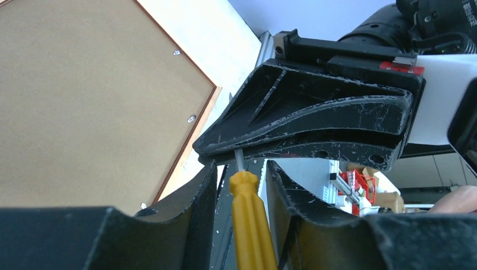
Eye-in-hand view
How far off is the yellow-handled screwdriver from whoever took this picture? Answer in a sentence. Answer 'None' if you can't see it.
The camera is 11.0 cm from the yellow-handled screwdriver.
